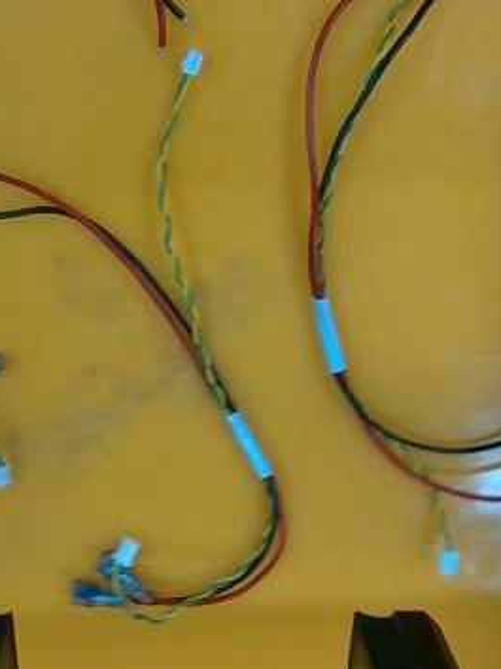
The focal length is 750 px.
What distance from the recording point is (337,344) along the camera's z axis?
22.4cm

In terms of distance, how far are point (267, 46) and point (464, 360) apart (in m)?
0.11

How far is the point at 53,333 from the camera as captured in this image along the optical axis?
21.6cm

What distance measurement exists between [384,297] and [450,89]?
0.198 ft

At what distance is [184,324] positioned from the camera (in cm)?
21.7

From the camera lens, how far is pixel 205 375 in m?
0.23

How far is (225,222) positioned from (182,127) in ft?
0.10

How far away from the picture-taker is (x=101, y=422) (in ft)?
0.75

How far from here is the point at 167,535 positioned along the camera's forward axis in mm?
248

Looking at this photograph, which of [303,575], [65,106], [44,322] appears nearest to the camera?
[65,106]

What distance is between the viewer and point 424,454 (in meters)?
0.24

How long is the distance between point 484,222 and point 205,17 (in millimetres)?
96

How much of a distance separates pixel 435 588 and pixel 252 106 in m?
0.17

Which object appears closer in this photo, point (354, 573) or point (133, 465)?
point (133, 465)

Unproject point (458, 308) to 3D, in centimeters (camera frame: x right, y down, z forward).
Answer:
(6.1, -0.8, 22.5)

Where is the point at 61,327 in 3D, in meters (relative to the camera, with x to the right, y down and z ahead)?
(-0.055, -0.002, 0.215)

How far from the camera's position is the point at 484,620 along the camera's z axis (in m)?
0.28

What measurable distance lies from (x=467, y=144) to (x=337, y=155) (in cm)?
3.6

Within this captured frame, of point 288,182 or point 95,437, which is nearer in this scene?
point 288,182

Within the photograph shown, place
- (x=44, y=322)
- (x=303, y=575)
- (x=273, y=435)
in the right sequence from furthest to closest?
(x=303, y=575) → (x=273, y=435) → (x=44, y=322)

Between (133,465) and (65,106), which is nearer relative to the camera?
(65,106)

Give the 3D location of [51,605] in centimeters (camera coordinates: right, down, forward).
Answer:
(-6.8, 9.2, 25.6)

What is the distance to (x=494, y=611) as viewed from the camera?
27.3cm
